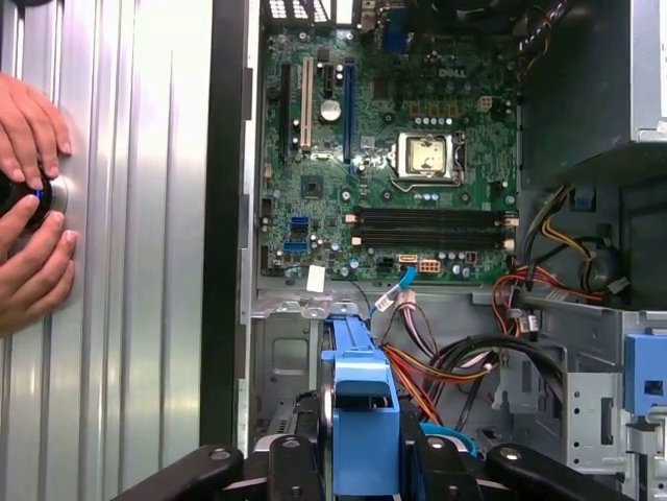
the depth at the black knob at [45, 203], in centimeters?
39.7 cm.
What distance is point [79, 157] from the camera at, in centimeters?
41.6 cm.
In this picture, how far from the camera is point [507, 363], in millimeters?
353 mm.
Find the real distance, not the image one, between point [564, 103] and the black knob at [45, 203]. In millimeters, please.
480 mm.
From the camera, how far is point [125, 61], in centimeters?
41.8 cm.
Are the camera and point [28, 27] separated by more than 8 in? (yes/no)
Yes.
